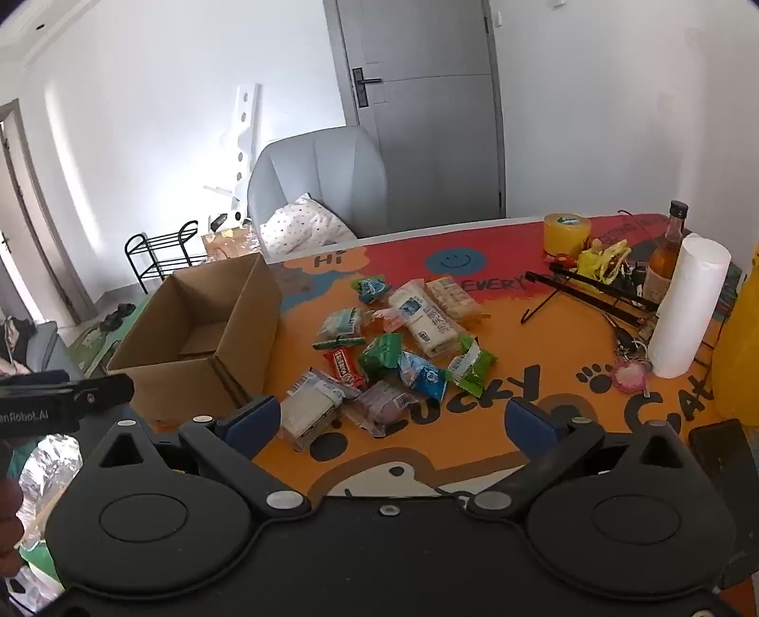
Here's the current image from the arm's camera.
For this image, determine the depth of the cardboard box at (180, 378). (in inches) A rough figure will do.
11 inches
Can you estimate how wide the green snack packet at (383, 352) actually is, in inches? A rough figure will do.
2 inches
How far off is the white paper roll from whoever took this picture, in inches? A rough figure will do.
10 inches
